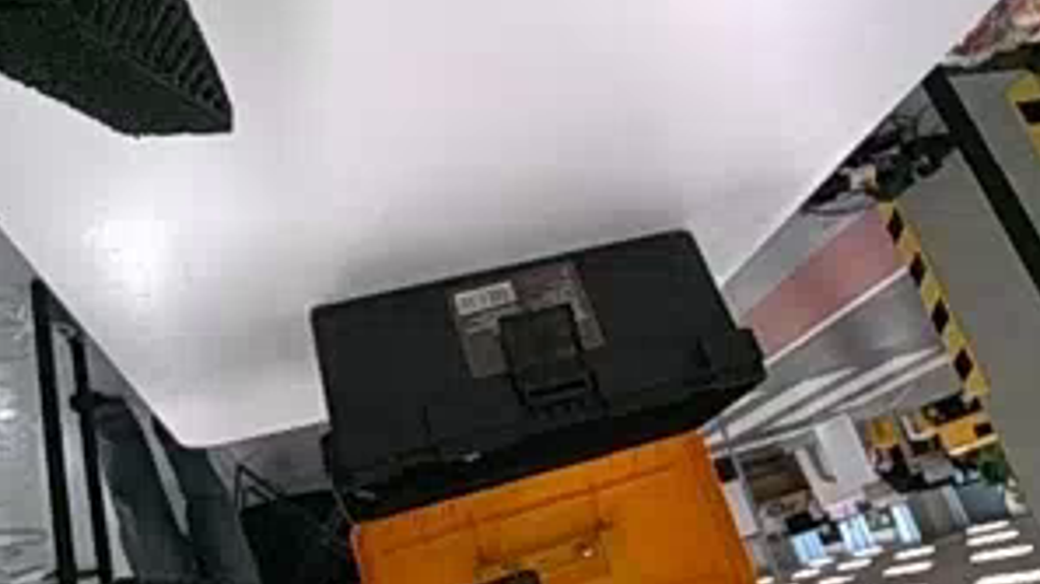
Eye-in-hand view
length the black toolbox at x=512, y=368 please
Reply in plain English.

That's around 32.7 centimetres.

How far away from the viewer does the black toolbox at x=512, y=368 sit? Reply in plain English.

It's about 58.1 centimetres away.

